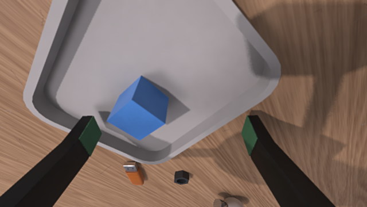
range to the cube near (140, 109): 9.1 centimetres.
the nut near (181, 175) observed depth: 18.3 centimetres.
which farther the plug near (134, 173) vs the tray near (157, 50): The plug.
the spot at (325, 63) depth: 10.1 centimetres.
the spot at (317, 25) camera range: 8.7 centimetres.
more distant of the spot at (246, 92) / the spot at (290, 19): The spot at (246, 92).
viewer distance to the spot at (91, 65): 10.1 centimetres.
